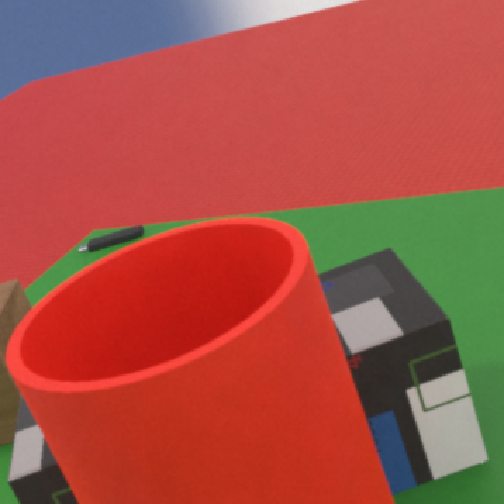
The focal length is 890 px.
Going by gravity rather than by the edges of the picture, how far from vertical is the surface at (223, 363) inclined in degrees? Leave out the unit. 0
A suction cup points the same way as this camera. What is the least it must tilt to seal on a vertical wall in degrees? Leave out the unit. 23
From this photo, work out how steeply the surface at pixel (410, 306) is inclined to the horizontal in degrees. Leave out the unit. 0
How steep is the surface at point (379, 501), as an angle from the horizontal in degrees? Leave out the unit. 90
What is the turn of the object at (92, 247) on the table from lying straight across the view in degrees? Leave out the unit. 3
